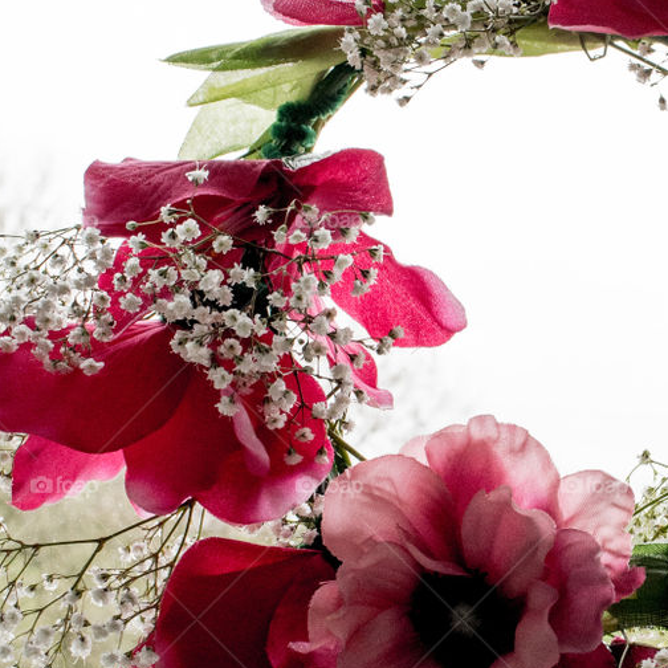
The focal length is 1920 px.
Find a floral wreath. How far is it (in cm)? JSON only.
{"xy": [475, 525], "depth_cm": 44.5}
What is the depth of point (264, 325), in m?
0.458
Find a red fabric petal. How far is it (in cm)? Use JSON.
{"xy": [80, 394], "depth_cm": 46.5}
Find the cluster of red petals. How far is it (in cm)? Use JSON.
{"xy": [176, 391], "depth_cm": 47.5}
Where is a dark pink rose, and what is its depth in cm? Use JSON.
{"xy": [473, 612], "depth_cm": 45.5}
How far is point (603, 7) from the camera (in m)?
0.490
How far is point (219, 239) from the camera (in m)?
0.465
